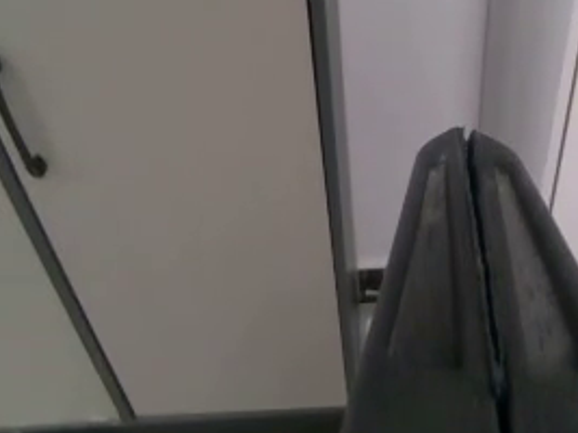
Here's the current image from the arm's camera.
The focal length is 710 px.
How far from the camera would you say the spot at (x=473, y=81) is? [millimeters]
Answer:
842 mm.
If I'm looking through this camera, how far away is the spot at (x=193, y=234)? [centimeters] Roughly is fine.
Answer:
65 cm.
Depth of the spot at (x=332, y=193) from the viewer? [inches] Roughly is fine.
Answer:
24 in.
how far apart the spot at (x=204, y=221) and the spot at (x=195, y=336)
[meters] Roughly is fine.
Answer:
0.16 m.
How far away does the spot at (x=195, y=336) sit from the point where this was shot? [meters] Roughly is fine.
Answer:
0.75 m.
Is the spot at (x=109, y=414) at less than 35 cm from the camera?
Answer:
No.
